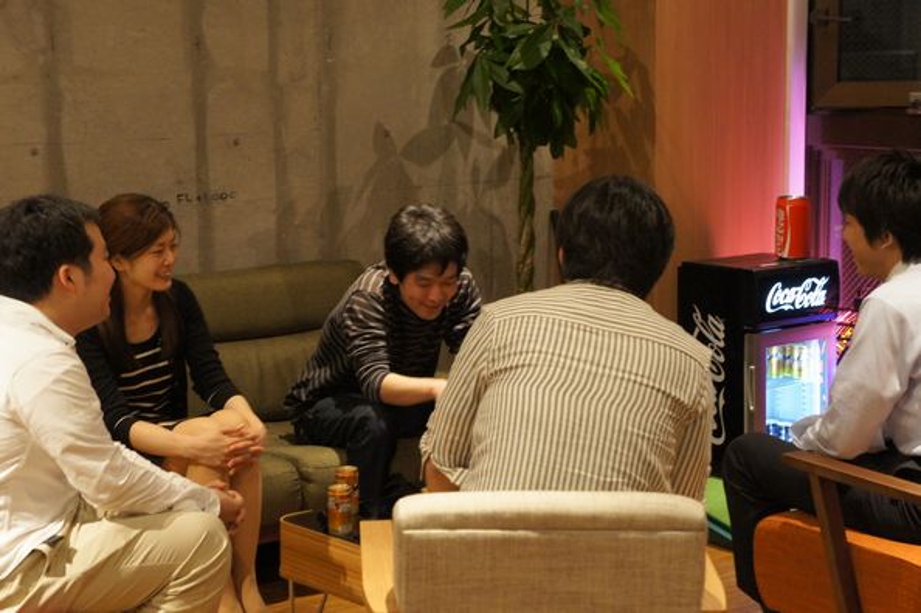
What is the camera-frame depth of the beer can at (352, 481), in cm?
479.3
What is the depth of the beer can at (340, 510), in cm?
461.7
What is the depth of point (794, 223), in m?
6.870
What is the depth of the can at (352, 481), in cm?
479.3
